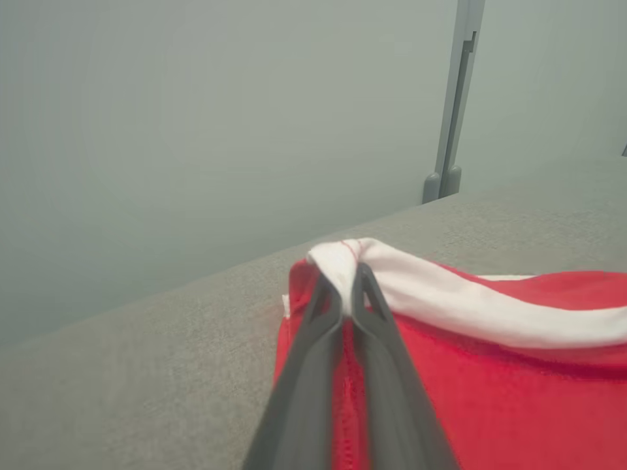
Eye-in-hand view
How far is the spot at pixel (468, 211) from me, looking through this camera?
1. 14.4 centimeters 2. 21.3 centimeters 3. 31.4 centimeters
3
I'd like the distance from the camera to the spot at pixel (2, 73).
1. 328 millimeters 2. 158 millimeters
1
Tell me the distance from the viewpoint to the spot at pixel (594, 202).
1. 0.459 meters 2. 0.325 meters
2
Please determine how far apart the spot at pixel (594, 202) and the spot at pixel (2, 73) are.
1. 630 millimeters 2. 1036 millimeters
1
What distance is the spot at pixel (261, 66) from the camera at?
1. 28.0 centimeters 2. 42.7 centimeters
2
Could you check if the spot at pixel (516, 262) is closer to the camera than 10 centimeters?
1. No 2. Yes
1
